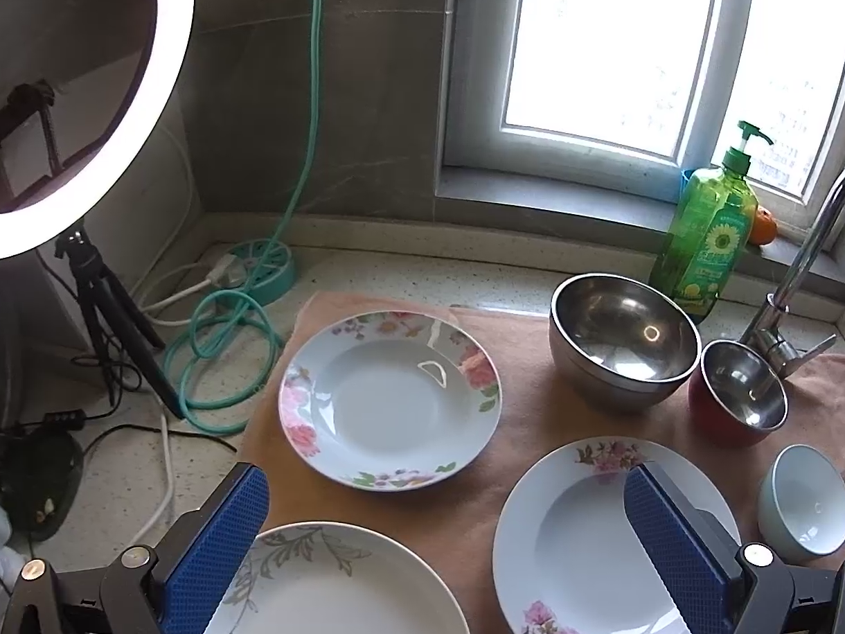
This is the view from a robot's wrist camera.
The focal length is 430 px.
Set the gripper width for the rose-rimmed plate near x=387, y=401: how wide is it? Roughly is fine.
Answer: ~178 mm.
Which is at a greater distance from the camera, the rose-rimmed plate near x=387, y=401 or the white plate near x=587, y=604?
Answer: The rose-rimmed plate.
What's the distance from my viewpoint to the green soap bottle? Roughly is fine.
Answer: ~400 mm.
